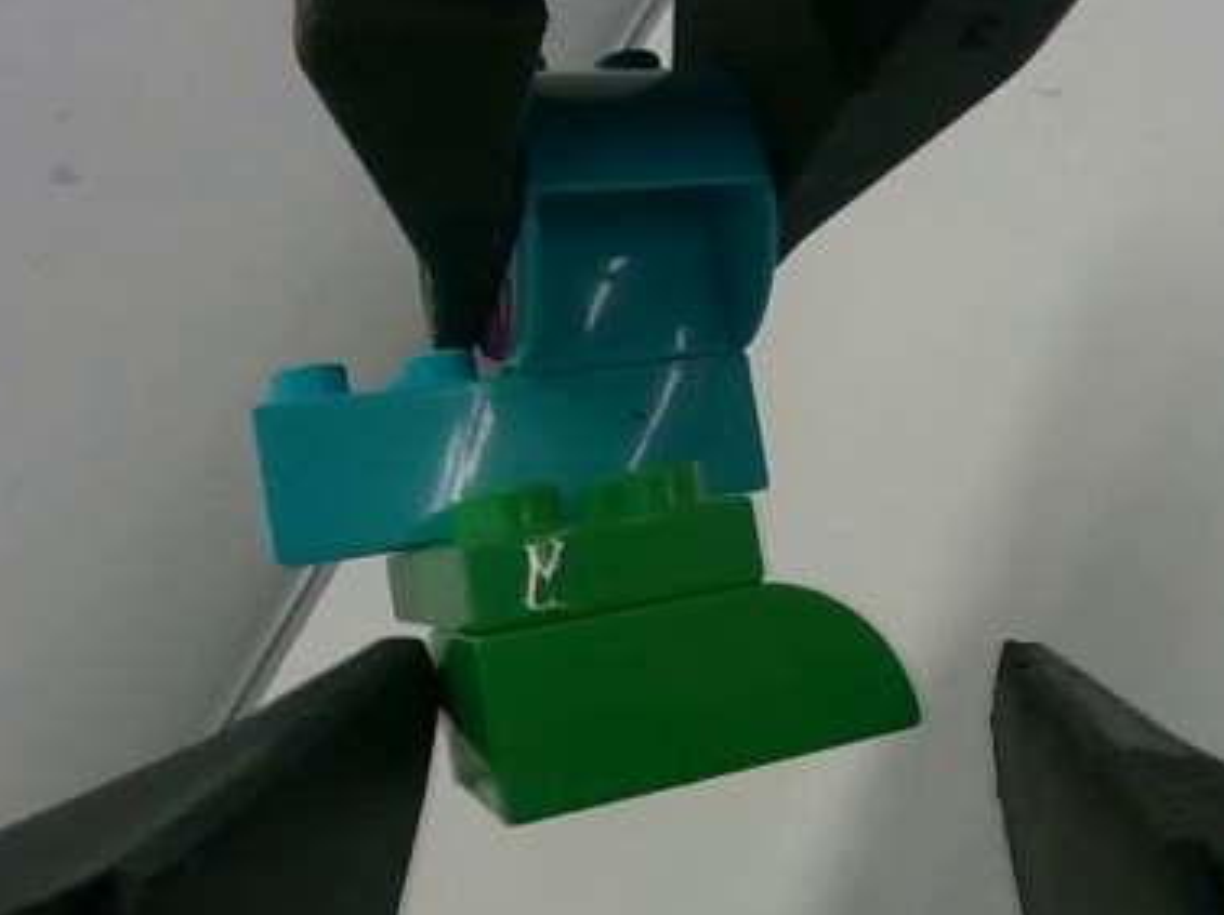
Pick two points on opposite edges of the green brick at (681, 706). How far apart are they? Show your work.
Actual span ≈ 1.9 cm
Edge pixels: (664, 604), (694, 780)
Span in pixels = sqrt((694 - 664)^2 + (780 - 604)^2) = 179 px
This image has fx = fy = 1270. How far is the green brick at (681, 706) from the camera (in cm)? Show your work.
Depth = focal length * actual span / span in pixels = 1270 * 1.9 / 179 = 13.5 cm
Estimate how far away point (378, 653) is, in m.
0.14
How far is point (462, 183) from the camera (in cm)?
12.9
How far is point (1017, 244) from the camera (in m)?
0.37
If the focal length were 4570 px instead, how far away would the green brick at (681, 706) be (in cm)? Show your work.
Depth = focal length * actual span / span in pixels = 4570 * 1.9 / 179 = 48.5 cm
